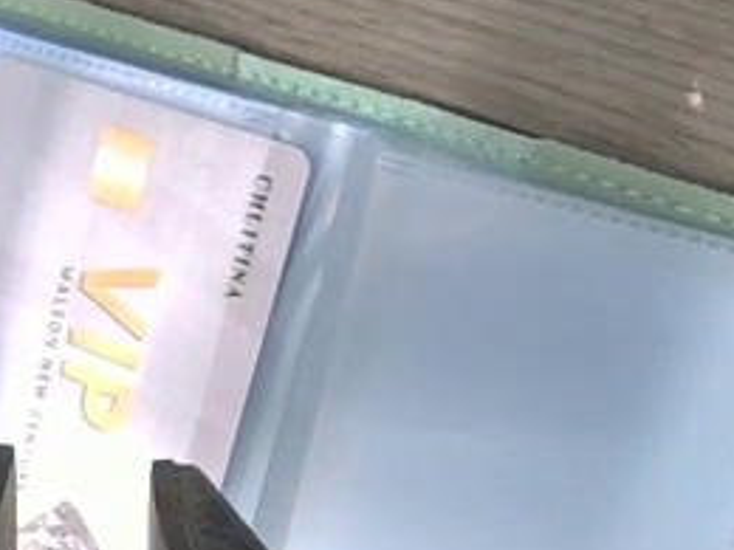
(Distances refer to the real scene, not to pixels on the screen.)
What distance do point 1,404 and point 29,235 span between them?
1.12 inches

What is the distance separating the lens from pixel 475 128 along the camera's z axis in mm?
165

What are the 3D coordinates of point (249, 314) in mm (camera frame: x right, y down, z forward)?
(-17, 5, 170)

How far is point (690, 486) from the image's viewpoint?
155mm

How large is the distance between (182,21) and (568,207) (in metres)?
0.061

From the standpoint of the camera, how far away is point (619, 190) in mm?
161

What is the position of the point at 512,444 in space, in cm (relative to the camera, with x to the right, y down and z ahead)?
(1.7, 2.2, 16.1)

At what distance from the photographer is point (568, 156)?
0.162m

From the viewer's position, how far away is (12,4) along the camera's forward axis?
18.3 cm

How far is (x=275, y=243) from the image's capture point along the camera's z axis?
0.167 meters

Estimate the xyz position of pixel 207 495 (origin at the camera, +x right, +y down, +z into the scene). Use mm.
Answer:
(-17, 23, 126)

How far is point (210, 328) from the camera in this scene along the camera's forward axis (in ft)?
0.564

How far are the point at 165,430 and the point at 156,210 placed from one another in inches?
1.27

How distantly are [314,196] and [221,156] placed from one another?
0.047 ft

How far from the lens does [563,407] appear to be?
0.520 ft

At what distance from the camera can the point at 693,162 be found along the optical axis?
160 millimetres
